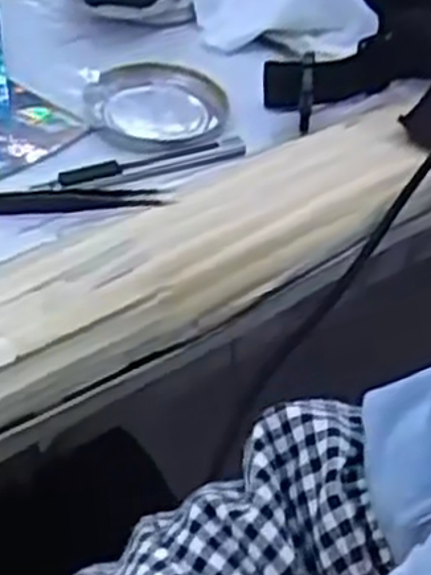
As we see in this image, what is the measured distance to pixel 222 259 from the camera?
472 millimetres

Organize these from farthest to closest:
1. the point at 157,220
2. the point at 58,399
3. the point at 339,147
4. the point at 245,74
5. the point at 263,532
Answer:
the point at 245,74 → the point at 339,147 → the point at 157,220 → the point at 58,399 → the point at 263,532

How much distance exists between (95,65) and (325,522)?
34.0 cm

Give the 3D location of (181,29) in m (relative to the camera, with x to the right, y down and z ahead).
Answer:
(-0.022, -0.163, 0.644)

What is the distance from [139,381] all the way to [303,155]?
153mm

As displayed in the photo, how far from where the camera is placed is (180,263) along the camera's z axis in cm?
46.5

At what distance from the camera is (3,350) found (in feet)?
1.37

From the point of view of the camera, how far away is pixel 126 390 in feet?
1.54

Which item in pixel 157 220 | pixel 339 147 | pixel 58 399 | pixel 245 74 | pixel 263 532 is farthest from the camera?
pixel 245 74

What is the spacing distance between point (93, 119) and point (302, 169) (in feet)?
0.40

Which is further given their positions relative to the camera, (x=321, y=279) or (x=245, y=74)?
(x=245, y=74)

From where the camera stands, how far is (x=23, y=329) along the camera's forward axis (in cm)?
42.7

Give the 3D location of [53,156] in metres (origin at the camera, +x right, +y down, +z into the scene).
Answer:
(-0.085, -0.068, 0.523)

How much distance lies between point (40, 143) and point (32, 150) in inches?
0.44

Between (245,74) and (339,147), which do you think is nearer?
(339,147)

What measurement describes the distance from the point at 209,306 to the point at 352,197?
105 mm

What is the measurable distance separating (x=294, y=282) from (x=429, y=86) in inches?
6.92

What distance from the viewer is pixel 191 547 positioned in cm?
35.0

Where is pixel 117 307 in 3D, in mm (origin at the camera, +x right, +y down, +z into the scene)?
(-44, 9, 444)

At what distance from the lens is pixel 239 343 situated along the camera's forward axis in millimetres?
521

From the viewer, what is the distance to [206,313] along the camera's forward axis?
46.5 centimetres

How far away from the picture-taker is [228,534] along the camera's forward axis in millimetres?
356

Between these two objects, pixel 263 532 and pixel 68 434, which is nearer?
pixel 263 532
